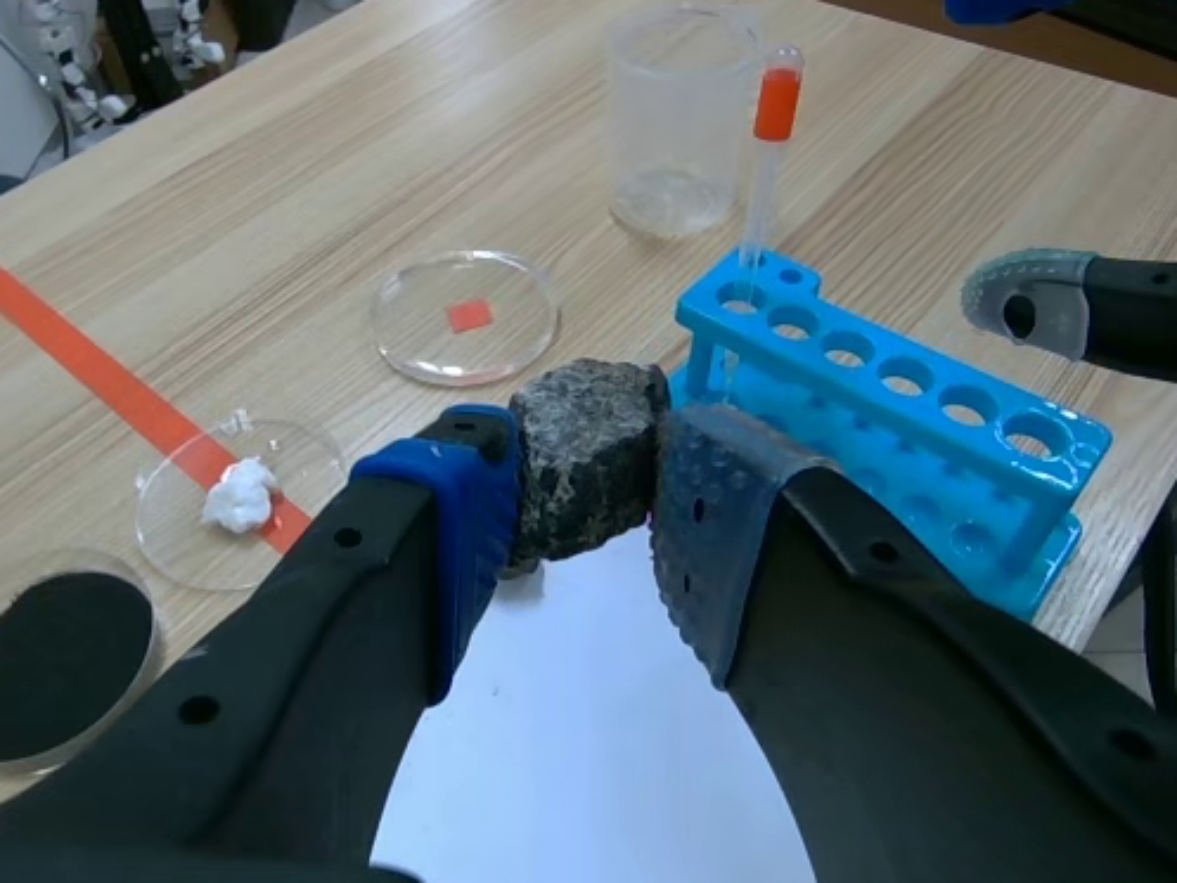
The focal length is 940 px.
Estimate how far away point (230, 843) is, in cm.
6.8
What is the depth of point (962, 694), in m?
0.080
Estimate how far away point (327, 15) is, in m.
2.357
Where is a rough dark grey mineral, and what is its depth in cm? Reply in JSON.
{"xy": [586, 415], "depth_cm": 14.6}
